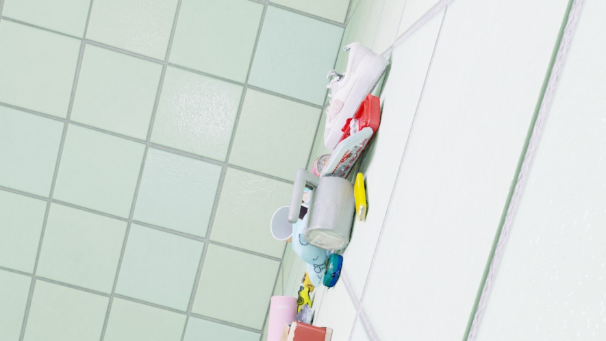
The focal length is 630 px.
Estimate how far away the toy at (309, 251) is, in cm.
116.2
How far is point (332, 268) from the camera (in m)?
1.087
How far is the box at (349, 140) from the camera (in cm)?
113.4
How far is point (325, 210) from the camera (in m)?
1.036
